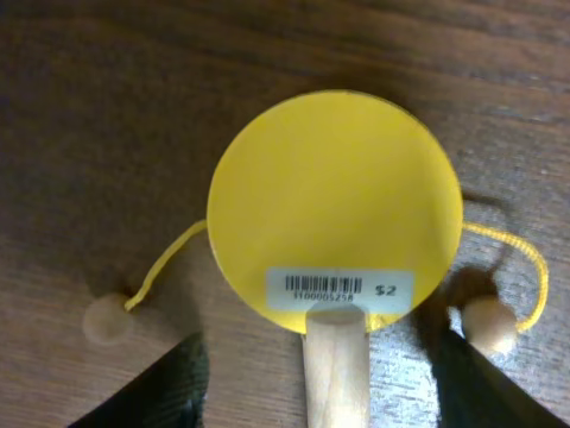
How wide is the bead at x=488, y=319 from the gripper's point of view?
1.2 cm.
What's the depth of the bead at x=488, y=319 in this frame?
9.0 cm.
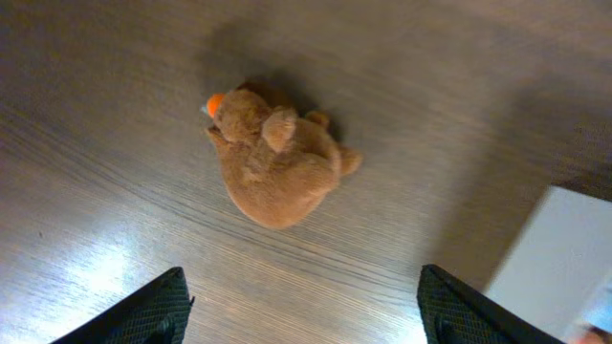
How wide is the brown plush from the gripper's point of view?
10.8 cm.
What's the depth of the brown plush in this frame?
21.4 cm.
